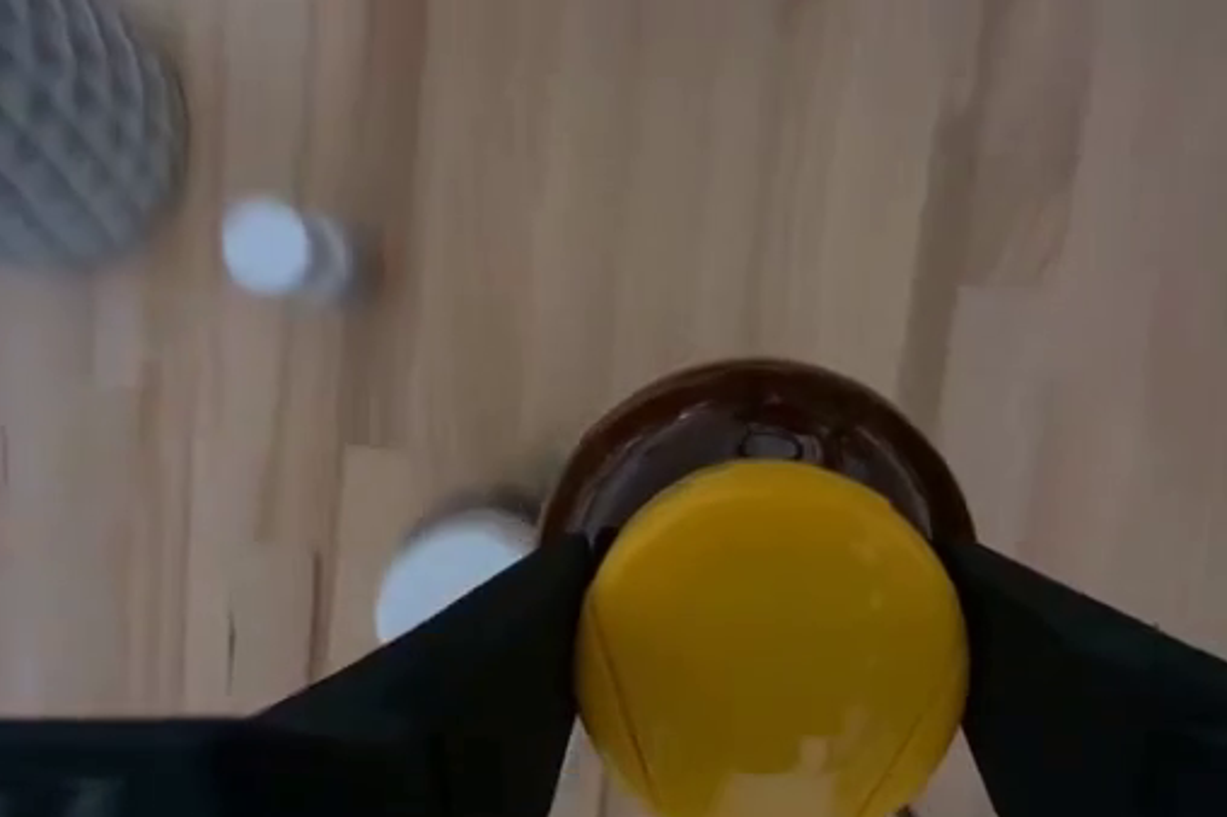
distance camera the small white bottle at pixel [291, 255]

~289 mm

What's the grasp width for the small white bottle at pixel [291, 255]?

~32 mm

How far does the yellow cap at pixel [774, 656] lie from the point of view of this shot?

~88 mm

